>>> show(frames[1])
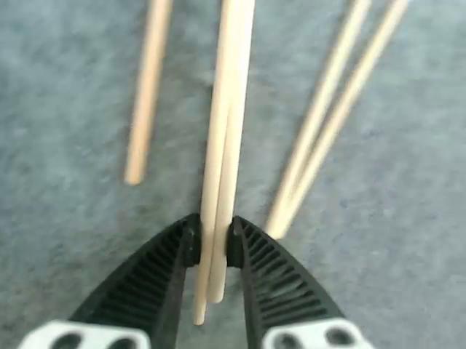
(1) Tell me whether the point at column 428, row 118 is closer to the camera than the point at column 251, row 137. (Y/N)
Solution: N
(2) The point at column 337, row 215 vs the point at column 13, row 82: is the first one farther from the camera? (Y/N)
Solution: Y
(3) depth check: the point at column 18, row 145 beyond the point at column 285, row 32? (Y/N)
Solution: N
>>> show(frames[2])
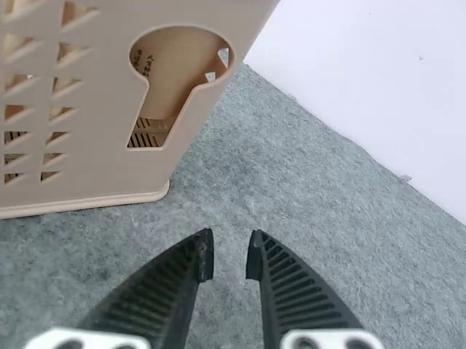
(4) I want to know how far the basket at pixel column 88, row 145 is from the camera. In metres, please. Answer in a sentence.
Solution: From where the picture was taken, the basket at pixel column 88, row 145 is about 0.157 m away.
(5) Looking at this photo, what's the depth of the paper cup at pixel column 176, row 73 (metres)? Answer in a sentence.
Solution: The camera sees the paper cup at pixel column 176, row 73 at a depth of 0.151 m.
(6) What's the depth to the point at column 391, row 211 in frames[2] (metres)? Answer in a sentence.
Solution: Measured from the camera, the point at column 391, row 211 in frames[2] is 0.356 m away.
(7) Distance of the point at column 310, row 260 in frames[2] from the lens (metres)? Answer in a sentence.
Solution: From where the picture was taken, the point at column 310, row 260 in frames[2] is about 0.260 m away.
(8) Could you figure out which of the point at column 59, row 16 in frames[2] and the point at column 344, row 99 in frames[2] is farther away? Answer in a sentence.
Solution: Depth comparison of the point at column 59, row 16 in frames[2] and the point at column 344, row 99 in frames[2]: the farther is the point at column 344, row 99 in frames[2].
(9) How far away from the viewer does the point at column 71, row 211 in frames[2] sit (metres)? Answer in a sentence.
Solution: Seen from the camera, the point at column 71, row 211 in frames[2] lies at a depth of 0.194 m.
